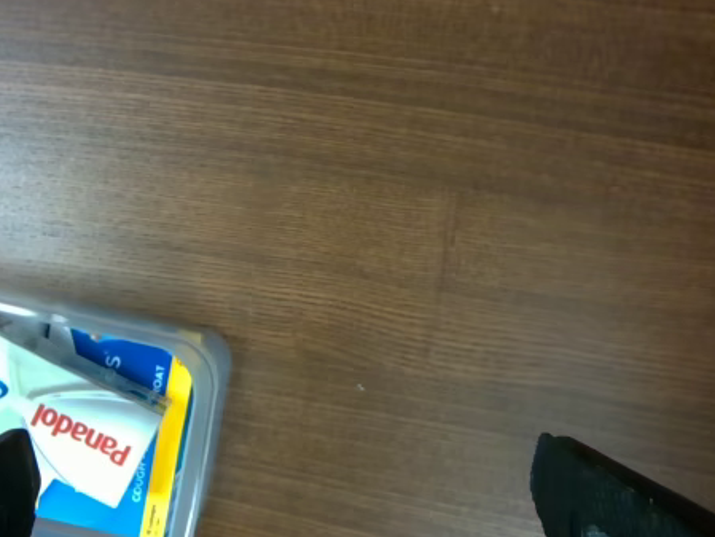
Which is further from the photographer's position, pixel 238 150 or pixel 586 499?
pixel 238 150

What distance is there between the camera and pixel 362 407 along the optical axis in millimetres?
289

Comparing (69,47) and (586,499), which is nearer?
(586,499)

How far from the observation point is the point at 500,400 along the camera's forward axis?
292 mm

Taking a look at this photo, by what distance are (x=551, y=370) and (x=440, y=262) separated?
0.084 m

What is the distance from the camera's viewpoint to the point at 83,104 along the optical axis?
0.930 ft

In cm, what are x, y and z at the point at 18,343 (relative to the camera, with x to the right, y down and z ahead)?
(-15.4, 3.4, 21.7)

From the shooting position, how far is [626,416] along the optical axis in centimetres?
29.5

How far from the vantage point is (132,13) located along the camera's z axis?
0.285 meters

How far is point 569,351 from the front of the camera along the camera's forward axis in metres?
0.294

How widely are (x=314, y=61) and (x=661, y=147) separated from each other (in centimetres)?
19.4

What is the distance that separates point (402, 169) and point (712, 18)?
0.603 feet

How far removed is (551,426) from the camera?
0.293 m

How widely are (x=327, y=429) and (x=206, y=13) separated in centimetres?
24.6

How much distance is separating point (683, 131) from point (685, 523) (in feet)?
0.942

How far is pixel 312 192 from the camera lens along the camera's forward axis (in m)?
0.289

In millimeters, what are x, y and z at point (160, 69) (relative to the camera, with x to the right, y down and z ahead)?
(-114, -115, 286)

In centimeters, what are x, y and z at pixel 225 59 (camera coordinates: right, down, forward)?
(-7.6, -11.9, 28.7)

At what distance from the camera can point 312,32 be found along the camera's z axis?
290 mm

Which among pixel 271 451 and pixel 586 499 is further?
pixel 271 451

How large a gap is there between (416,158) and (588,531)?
0.229m
